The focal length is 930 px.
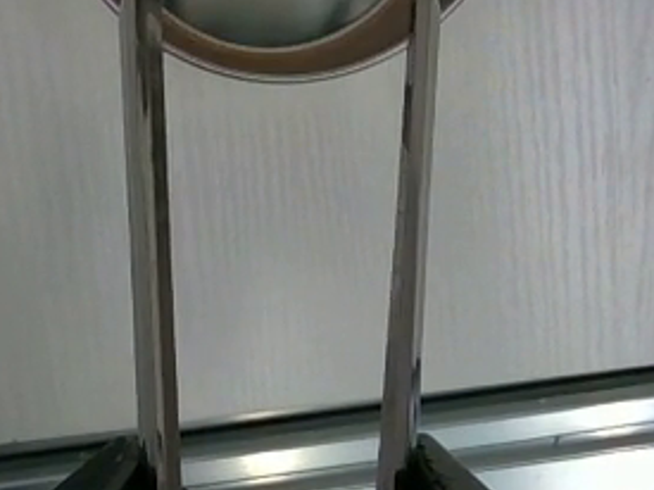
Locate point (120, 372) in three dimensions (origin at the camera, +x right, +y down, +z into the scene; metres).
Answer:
(-0.069, 0.042, 0.304)

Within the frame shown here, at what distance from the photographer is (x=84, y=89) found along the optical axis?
287mm

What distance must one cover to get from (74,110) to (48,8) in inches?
1.21

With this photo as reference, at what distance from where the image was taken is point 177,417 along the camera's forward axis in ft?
1.012

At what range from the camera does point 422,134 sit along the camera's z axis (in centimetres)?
29.9

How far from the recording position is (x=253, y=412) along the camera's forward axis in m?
0.312

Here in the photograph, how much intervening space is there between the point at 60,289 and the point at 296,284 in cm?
7.7

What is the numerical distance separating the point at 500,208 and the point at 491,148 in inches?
0.77

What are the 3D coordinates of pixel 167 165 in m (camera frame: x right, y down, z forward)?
(-0.050, -0.025, 0.294)

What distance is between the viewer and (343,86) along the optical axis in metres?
0.298

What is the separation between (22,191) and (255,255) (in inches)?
3.01

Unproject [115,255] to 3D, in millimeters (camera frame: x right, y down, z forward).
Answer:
(-68, 4, 297)

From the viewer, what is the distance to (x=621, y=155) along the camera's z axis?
312 millimetres

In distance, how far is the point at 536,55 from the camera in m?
0.303

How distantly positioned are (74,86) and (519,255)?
0.502ft

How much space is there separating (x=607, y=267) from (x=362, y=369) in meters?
0.089

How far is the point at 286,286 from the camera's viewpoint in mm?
306

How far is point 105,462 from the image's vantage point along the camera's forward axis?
128mm
